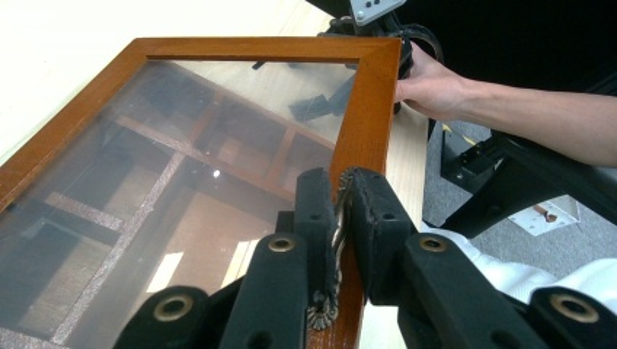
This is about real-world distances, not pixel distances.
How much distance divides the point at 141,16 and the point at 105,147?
20.0cm

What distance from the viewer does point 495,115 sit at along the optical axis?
35.4 cm

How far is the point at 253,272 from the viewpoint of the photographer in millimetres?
63

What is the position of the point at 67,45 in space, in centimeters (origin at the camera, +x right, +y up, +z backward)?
(-21.2, 11.4, -27.5)

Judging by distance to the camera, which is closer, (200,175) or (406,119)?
(200,175)

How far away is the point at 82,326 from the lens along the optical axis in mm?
139

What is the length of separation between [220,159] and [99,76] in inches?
4.71

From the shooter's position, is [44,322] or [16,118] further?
[16,118]

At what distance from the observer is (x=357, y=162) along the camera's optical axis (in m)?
0.153

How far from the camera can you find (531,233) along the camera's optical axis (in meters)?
1.641

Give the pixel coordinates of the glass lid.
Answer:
(181, 167)

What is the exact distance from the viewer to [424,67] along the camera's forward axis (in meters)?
0.328

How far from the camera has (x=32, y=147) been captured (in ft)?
0.602

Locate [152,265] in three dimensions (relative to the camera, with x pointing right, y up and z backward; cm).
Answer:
(-8.0, -4.6, -16.0)

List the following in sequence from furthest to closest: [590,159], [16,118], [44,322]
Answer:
1. [590,159]
2. [16,118]
3. [44,322]

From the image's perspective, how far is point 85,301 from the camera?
0.481 feet

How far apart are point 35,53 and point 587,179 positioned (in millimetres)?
600

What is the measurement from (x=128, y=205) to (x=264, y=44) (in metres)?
0.147
